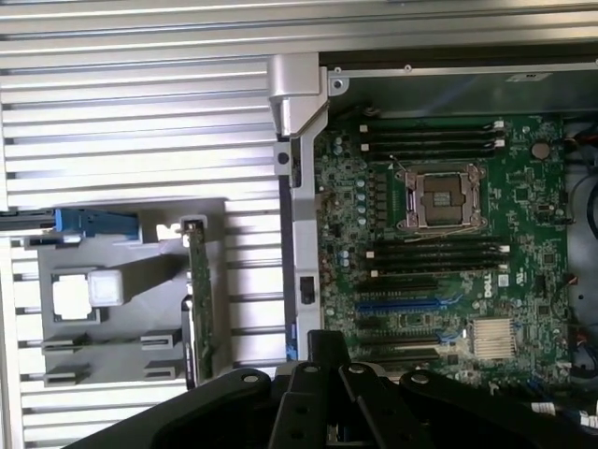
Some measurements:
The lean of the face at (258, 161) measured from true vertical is 90 deg.
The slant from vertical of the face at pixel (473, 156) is 82 deg.
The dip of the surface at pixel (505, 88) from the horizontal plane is 90 deg.
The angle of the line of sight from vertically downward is 1 deg.
